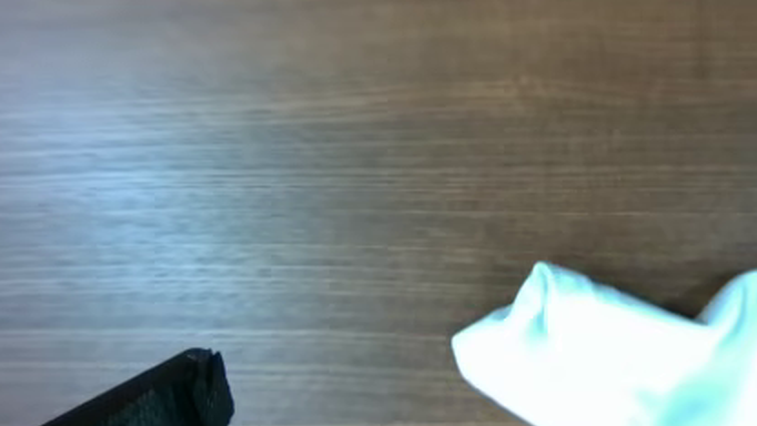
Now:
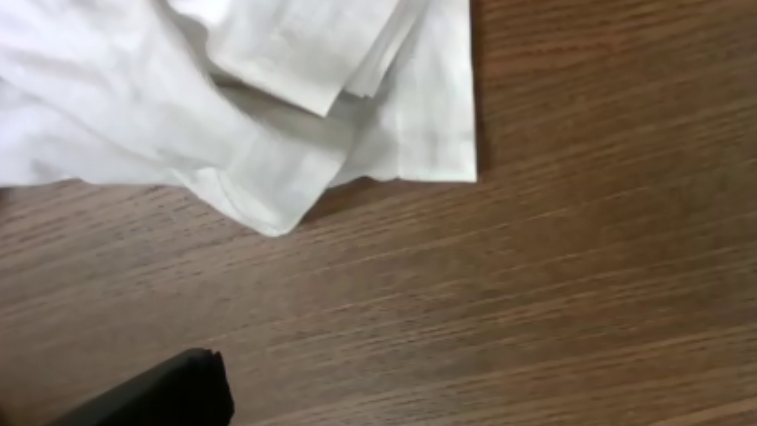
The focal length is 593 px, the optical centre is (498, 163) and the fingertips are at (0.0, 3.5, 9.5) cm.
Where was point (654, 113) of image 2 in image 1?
[671, 157]
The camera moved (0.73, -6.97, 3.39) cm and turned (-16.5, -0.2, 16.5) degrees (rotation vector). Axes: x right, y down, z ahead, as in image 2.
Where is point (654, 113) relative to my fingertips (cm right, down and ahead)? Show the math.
Same point in image 1: (671, 157)
Lens distortion: small
With the camera's turn undone = (671, 157) rotated by (16.5, 0.2, -16.5) degrees = (649, -70)
Shift in y = -70 - 113 = -183 px
Pixels from centre = -70 - 163 = -233 px
Depth = (focal length · move down - pixels from centre · move ahead) / shift = (593 · (-6.97) - (-233) · 3.39) / (-183) = (-4133.21 - (-789.87)) / (-183) = -3343.34 / (-183) = 18.3 cm
Right of the camera = (x - centre x) · depth / focal length = (654 - 498) · 18.3 / 593 = 4.8 cm
Down from the camera = (y - centre y) · depth / focal length = (113 - 163) · 18.3 / 593 = -1.5 cm
From the fingertips = (right, down, depth) - fingertips = (4.8, -1.5, 18.3) - (0.0, 3.5, 9.5) = (4.8, -5.0, 8.8) cm
Between the fingers? no
